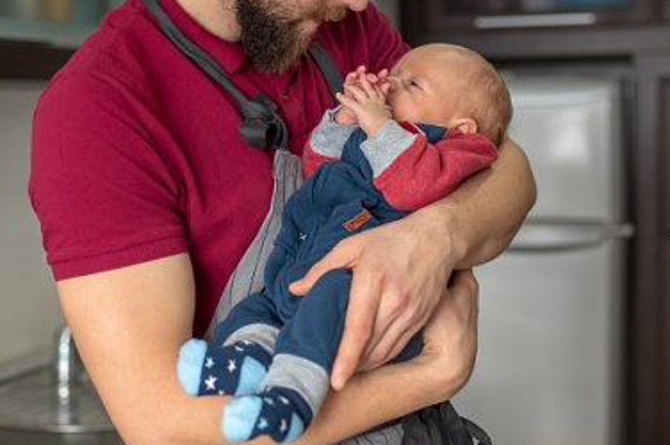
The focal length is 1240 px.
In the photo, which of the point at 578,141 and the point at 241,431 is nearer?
the point at 241,431

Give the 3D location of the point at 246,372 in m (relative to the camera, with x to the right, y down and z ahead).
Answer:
(-0.08, 0.14, 1.18)

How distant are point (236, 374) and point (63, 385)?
1.52 metres

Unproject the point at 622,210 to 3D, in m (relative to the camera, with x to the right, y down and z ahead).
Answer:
(0.83, -0.03, 3.62)

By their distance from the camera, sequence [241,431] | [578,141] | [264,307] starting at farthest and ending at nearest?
1. [578,141]
2. [264,307]
3. [241,431]

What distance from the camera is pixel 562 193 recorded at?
3.55 m

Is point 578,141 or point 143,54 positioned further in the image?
point 578,141

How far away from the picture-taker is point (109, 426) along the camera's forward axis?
2392 mm

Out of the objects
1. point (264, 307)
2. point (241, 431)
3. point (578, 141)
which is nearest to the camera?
point (241, 431)

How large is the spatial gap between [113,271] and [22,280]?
5.64 feet

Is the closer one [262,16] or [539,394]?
[262,16]

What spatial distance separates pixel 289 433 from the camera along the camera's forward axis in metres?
1.08

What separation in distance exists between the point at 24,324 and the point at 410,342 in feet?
5.66

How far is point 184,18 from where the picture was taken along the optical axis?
1387 mm

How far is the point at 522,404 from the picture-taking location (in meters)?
3.58

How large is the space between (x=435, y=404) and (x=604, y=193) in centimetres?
219

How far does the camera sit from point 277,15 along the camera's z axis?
4.43 ft

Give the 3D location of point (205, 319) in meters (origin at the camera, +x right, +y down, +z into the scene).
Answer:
(-0.14, 0.11, 1.35)

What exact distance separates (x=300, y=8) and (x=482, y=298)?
2334 mm

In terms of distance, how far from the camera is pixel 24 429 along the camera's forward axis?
92.5 inches

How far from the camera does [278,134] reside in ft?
4.48

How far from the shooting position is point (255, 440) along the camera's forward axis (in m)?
1.21

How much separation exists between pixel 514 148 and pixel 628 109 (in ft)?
7.91
